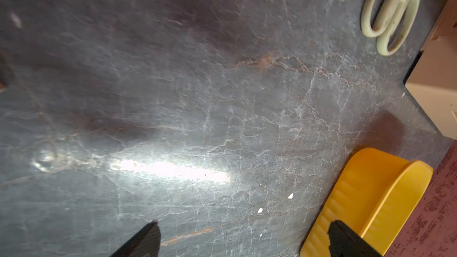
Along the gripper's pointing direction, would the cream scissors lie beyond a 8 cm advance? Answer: yes
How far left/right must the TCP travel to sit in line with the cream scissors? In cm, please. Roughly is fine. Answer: 17 cm to the right
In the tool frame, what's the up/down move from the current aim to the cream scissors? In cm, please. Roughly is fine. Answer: 12 cm up
